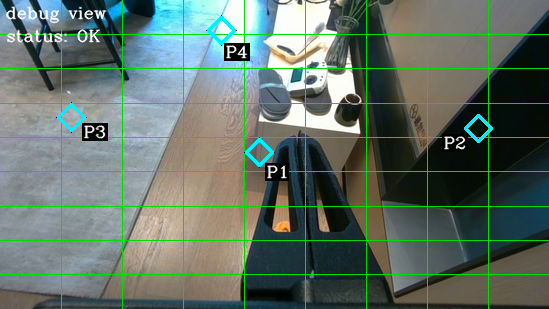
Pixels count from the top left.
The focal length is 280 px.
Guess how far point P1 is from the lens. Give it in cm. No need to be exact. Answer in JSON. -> {"result_cm": 118}
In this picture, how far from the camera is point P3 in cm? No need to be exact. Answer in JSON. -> {"result_cm": 146}
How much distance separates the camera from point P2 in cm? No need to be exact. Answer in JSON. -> {"result_cm": 64}
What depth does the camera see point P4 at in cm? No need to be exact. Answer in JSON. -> {"result_cm": 209}
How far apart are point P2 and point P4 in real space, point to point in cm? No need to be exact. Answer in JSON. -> {"result_cm": 190}
